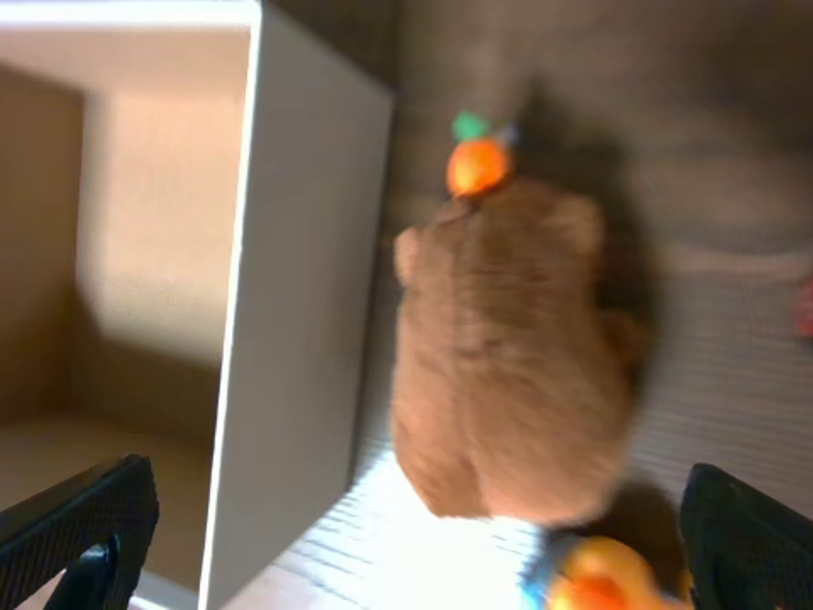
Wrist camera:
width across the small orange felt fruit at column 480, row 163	0.8 inches
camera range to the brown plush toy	6.1 inches
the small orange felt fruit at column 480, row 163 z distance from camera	7.0 inches
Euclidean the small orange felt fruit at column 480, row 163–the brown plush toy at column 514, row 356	2.6 inches
